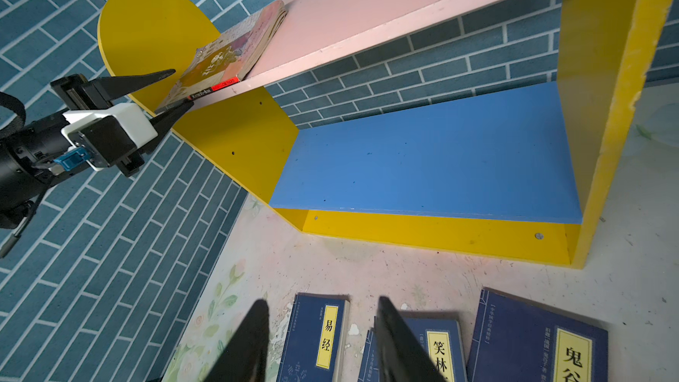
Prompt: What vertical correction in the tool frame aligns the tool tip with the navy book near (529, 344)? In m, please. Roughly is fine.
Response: 0.26 m down

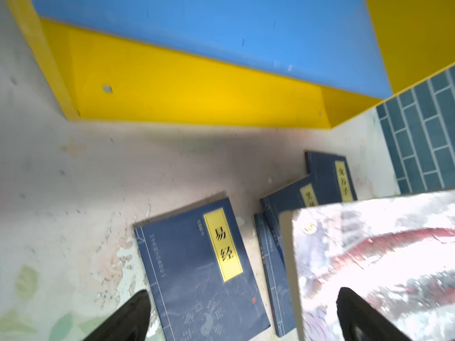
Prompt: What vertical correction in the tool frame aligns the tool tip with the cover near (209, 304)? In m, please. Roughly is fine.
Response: 0.15 m down

